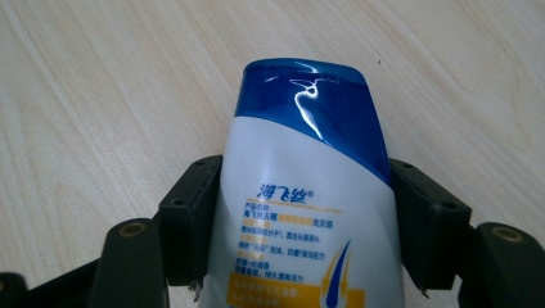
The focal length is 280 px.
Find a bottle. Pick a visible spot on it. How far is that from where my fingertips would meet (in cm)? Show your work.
Where the fingertips would meet: pixel (293, 175), depth ≈ 11.2 cm
Bottle: pixel (305, 245), depth ≈ 6.2 cm
Ahead = object depth - fingertip depth = 6.2 - 11.2 = -5.0 cm
Right of the fingertips ≈ -0.1 cm
Down from the fingertips ≈ 1.2 cm
Distance = sqrt(ahead^2 + right^2 + down^2) = sqrt((-5.0)^2 + (-0.1)^2 + 1.2^2) = 5.1 cm
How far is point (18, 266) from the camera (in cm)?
10.7
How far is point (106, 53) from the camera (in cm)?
12.6
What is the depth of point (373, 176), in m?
0.071
